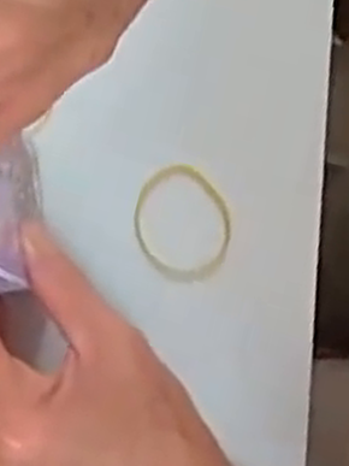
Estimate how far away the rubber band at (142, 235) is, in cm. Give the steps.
Edge pixels: (182, 164), (182, 282)
True size ≈ 5.2 cm
Apparent size = 282 - 164 = 118 px
Focal length ≈ 940 px
Distance = focal length · true size / apparent size = 940 · 5.2 / 118 = 41.4 cm
